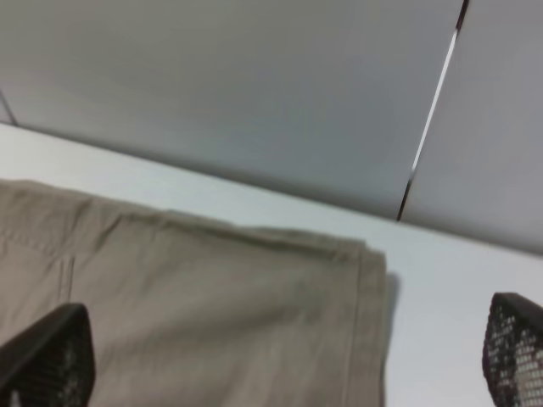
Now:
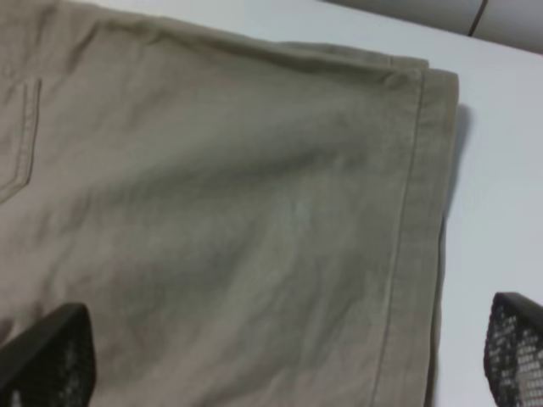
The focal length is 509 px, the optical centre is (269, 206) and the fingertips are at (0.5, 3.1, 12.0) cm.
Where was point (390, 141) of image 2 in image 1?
[339, 301]
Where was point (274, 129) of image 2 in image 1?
[253, 292]
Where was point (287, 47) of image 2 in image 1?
[261, 232]
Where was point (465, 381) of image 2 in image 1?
out of view
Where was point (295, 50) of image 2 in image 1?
[268, 235]
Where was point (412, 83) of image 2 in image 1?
[352, 260]
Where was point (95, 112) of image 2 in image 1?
[116, 281]
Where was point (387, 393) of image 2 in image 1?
out of view
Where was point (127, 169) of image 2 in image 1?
[141, 325]
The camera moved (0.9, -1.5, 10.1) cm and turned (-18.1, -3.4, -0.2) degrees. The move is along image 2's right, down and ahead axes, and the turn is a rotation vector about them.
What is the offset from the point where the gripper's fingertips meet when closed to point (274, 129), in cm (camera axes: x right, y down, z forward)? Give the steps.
Same point in image 1: (253, 292)
Lens distortion: small
With the camera's turn undone = (253, 292) rotated by (18.1, 3.4, 0.2) degrees = (283, 130)
Disparity in x = 283 - 274 = 9 px, too small to triangulate
Depth by eye ~ 29.8 cm
Right of the camera = (x - centre x) * depth / focal length = (274 - 269) * 29.8 / 509 = 0.3 cm
Down from the camera = (y - centre y) * depth / focal length = (129 - 206) * 29.8 / 509 = -4.5 cm
Offset = (right, down, depth) - fingertips = (0.3, -4.5, 29.8) - (0.5, 3.1, 12.0) = (-0.2, -7.6, 17.8) cm
Would closing now pinch that exact spot? no
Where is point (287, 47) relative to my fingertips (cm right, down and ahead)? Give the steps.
Same point in image 1: (261, 232)
Lens distortion: small, but the parallax is too slight for a reliable depth
Depth by eye ~ 32.7 cm
Right of the camera = (x - centre x) * depth / focal length = (287 - 269) * 32.7 / 509 = 1.2 cm
Down from the camera = (y - centre y) * depth / focal length = (47 - 206) * 32.7 / 509 = -10.2 cm
Offset = (right, down, depth) - fingertips = (1.2, -10.2, 32.7) - (0.5, 3.1, 12.0) = (0.7, -13.3, 20.7) cm
Would closing now pinch that exact spot? no
